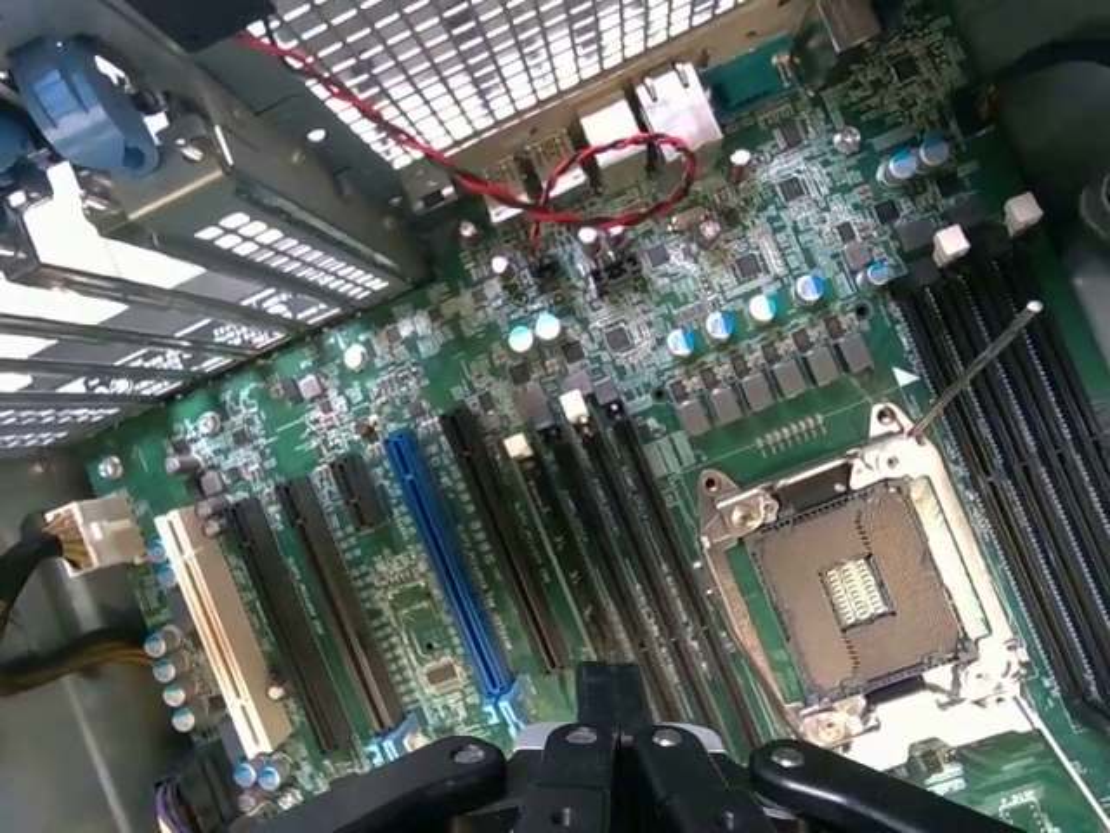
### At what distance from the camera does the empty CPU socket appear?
21.2 centimetres

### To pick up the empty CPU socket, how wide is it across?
5.0 centimetres

